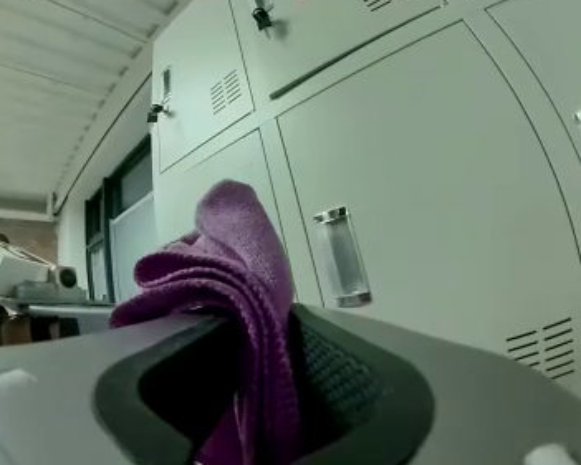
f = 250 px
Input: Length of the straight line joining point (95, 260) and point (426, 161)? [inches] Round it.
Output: Roughly 157 in.
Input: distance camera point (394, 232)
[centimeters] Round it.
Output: It's 25 cm away.
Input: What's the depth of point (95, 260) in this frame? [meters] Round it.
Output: 2.97 m from the camera.
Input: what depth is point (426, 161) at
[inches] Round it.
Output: 9 in.
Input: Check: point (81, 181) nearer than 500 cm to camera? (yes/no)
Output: yes
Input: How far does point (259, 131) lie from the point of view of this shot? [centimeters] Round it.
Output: The depth is 34 cm.
